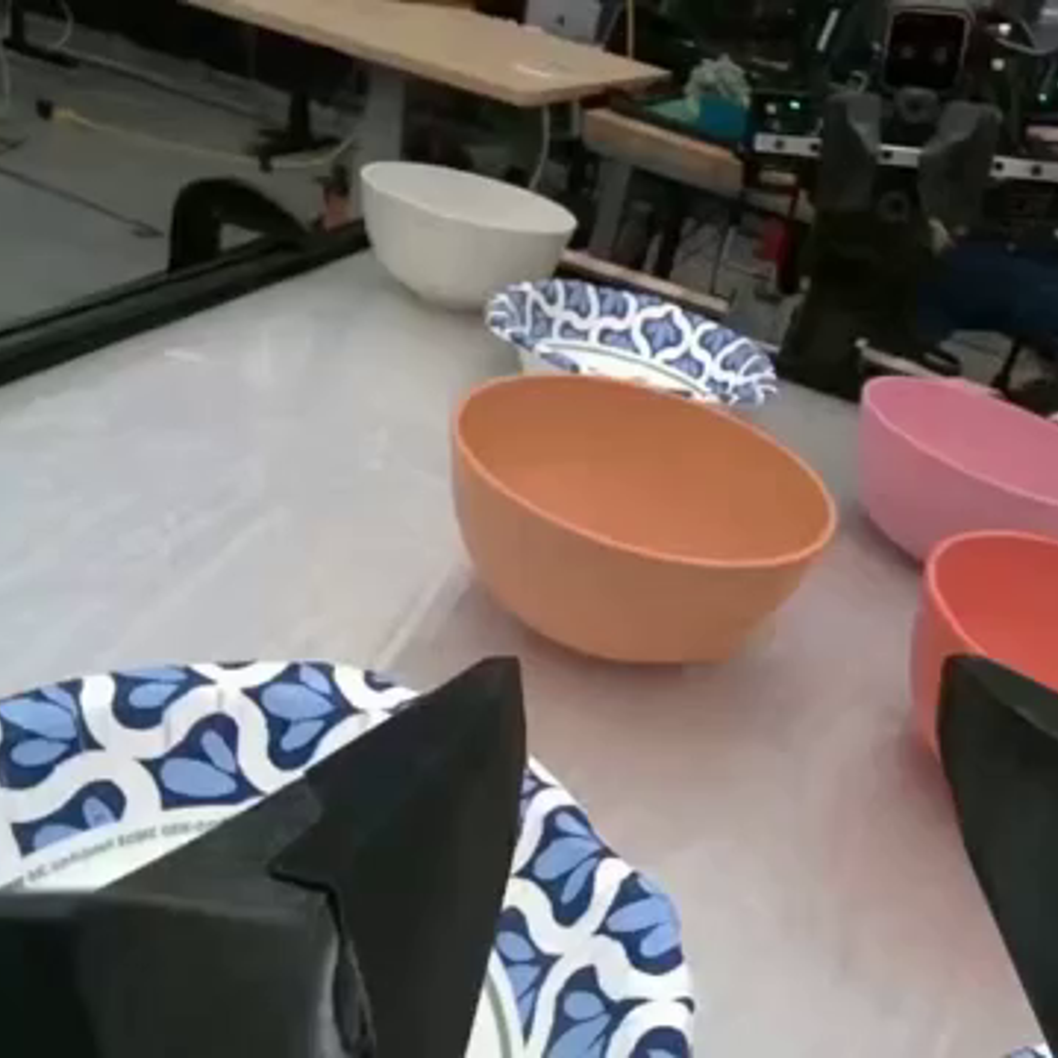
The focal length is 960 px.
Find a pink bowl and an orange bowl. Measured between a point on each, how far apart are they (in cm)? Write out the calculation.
Pink bowl: at (933, 489), depth ≈ 48.4 cm
Orange bowl: at (645, 515), depth ≈ 44.0 cm
Offset in the image plane ≈ 14.7 cm
Depth offset = 48.4 − 44.0 = 4.4 cm
Straight-line distance = √(offset in the image plane² + depth offset²) = √(14.7² + 4.4²) = 15.3 cm
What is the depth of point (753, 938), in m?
0.280
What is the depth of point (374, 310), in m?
0.636
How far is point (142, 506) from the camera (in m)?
0.378
